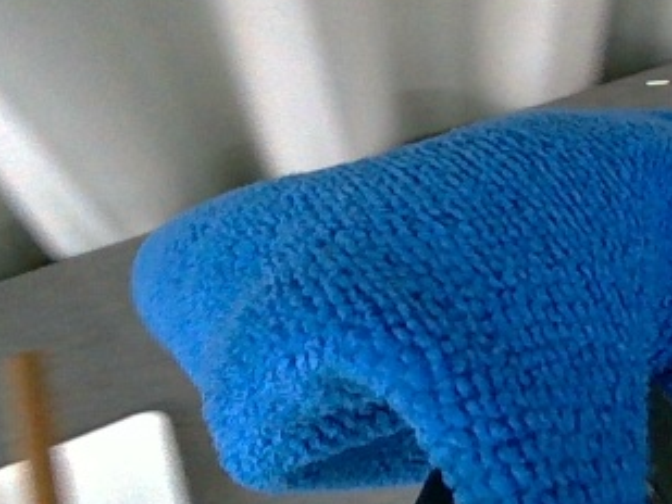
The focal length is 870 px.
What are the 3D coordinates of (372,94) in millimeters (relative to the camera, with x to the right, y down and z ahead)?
(24, -98, 538)

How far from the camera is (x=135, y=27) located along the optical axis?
0.459 m

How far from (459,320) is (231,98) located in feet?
1.522

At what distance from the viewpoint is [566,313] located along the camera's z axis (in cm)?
7.4

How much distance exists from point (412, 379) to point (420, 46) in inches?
19.74

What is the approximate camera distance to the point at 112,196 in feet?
1.722

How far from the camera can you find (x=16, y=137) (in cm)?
45.5

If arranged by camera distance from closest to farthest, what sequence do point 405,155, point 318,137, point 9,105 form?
1. point 405,155
2. point 9,105
3. point 318,137

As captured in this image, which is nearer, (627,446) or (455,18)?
(627,446)

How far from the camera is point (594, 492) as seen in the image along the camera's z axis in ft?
0.216

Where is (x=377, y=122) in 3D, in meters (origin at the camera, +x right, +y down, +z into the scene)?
(0.027, -0.084, 0.560)

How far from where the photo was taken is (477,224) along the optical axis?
3.17 inches

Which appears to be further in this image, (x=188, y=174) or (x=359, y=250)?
(x=188, y=174)

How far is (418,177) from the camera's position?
0.289ft

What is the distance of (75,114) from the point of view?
0.465 meters

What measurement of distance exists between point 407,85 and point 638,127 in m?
0.470

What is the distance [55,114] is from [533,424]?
1.401 feet

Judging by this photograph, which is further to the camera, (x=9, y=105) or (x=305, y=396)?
(x=9, y=105)

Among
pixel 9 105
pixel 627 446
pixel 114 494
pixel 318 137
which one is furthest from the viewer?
pixel 318 137

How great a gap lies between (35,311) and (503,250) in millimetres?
503

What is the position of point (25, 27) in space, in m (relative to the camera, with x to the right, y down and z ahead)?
(-0.140, -0.103, 0.413)

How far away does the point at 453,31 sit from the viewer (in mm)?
552

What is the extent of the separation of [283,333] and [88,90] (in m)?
0.412
